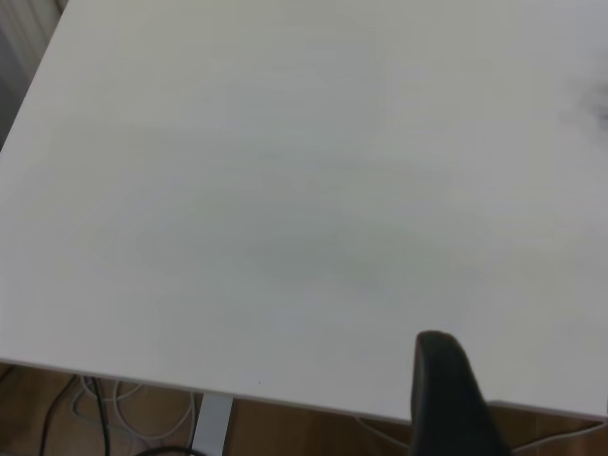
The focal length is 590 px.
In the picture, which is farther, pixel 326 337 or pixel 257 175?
pixel 257 175

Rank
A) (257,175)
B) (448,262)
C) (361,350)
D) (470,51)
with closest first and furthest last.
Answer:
(361,350) < (448,262) < (257,175) < (470,51)

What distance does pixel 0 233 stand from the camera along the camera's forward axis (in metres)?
0.51

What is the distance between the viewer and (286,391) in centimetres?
45.3

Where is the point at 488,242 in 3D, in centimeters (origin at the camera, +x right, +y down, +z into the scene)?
(15.9, 1.2, 51.2)

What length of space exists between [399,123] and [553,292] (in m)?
0.21

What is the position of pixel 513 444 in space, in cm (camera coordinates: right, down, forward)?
(44.4, 45.9, 126.1)

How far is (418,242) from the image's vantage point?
0.51 metres

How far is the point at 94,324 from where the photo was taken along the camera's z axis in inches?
18.78

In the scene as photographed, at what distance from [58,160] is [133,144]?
6.7cm

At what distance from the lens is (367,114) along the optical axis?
57.5 cm

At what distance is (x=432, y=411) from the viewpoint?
0.309ft

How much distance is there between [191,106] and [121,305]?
0.675 ft

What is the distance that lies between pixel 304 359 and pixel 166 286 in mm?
129

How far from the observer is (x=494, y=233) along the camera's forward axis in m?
0.52

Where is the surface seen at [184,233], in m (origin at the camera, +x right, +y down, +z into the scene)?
(-0.103, 0.005, 0.515)

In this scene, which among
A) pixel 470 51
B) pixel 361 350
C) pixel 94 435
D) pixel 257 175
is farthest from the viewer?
pixel 94 435

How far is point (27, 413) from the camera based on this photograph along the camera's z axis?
135.9cm

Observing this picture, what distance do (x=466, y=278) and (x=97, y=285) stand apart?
0.30 meters

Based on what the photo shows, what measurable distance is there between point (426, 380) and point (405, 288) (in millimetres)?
395

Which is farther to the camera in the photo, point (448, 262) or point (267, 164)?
point (267, 164)

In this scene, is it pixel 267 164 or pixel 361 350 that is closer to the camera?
pixel 361 350

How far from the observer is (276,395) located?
17.79 inches
